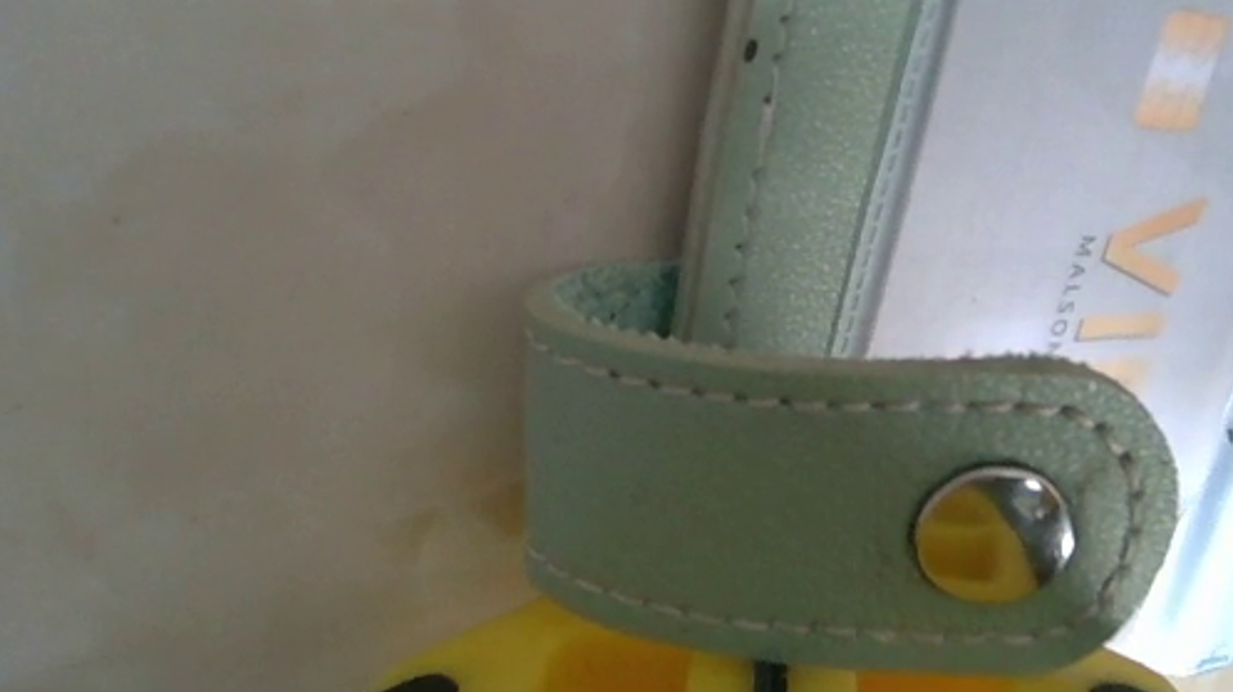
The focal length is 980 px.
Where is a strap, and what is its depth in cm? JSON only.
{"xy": [728, 497], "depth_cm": 5.9}
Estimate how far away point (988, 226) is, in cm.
8.7
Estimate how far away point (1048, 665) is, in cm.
6.2
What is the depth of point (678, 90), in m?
0.076
